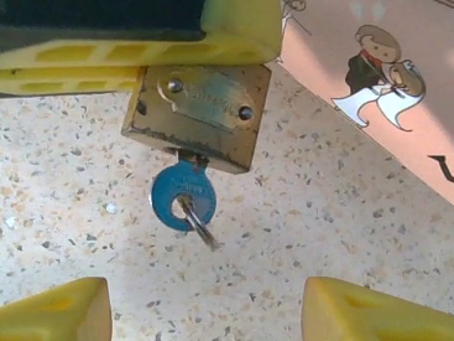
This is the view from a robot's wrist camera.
For a student exercise: find the displacement, in the gripper frame, from the fingertips to the blue-headed key at (179, 194). A rough figure will do. Reply in plain English. 0.01 meters to the left, 0.01 meters up and 0.02 meters forward from the fingertips.
In the gripper's frame of reference, is the padlock at (199, 115) up or down from the jaws' axis, and how much? A rough figure will do. Answer in a sentence. Offset is 0.03 meters up.
